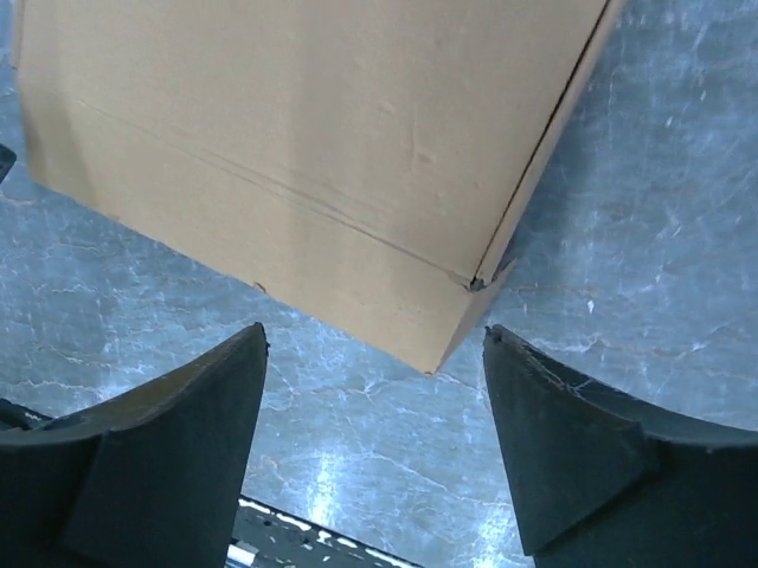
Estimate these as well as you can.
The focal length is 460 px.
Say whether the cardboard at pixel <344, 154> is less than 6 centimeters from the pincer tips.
no
